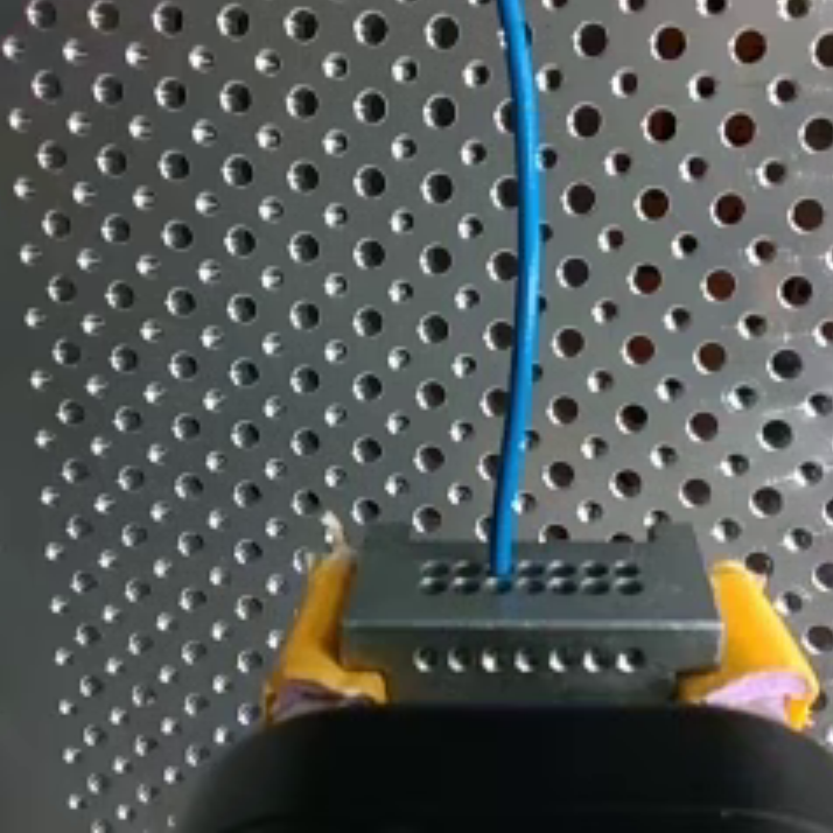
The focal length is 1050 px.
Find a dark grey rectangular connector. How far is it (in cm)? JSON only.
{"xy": [586, 631], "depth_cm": 11.9}
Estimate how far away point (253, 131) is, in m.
0.302
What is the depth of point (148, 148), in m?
0.310
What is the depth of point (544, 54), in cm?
27.9
